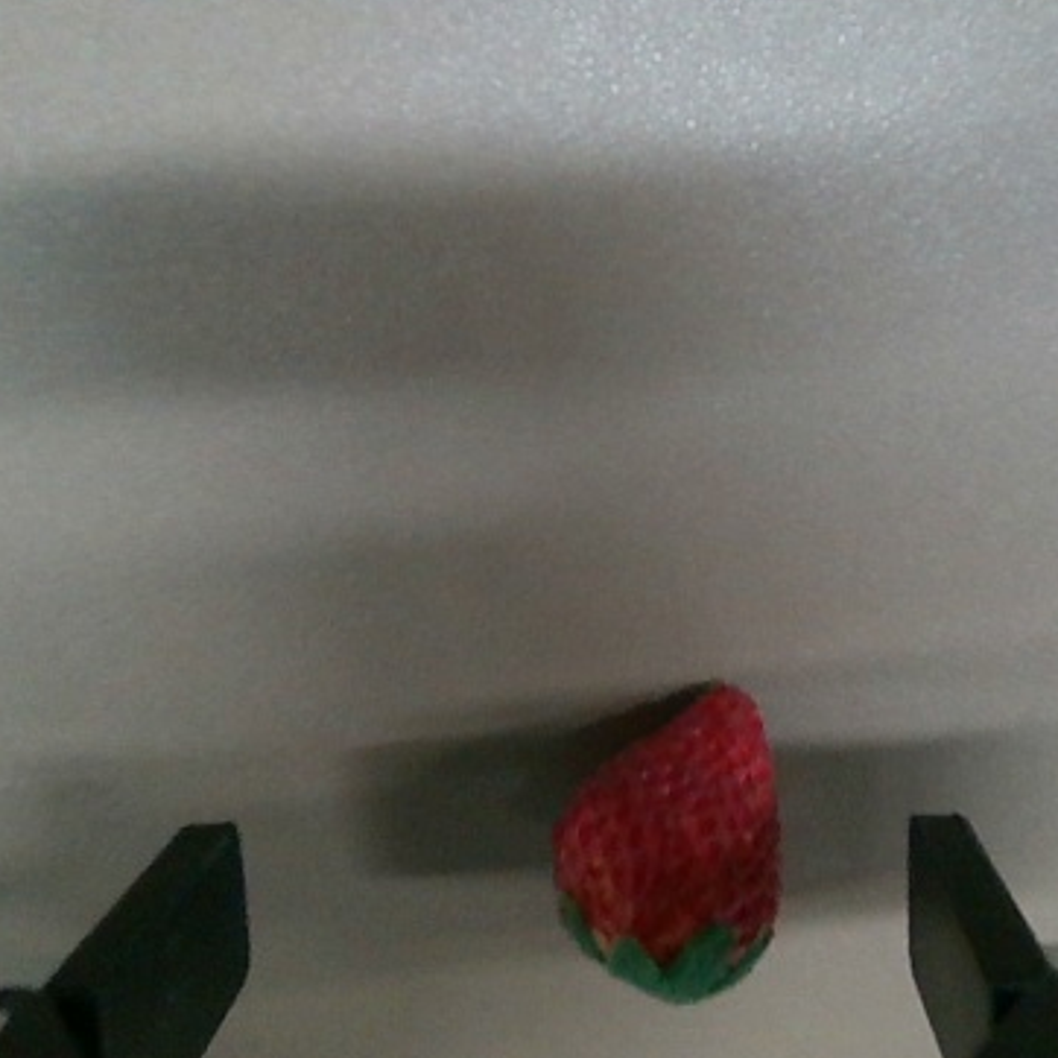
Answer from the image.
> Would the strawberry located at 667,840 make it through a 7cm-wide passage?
yes
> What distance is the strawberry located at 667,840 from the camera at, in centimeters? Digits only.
13.9
